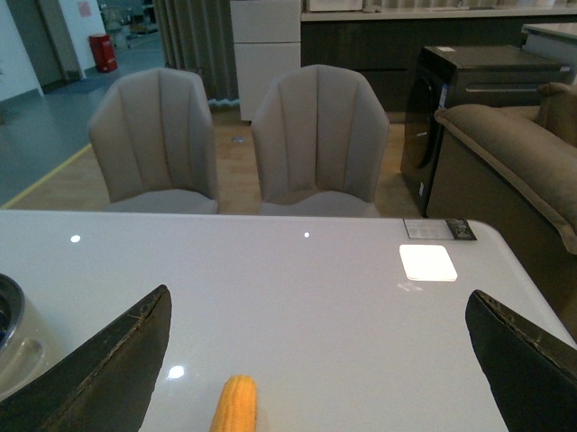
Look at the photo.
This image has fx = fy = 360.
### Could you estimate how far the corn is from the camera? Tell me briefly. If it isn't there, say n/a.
Around 36.9 cm.

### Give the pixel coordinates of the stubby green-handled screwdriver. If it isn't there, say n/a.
n/a

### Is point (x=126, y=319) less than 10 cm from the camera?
yes

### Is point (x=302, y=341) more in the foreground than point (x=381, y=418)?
no

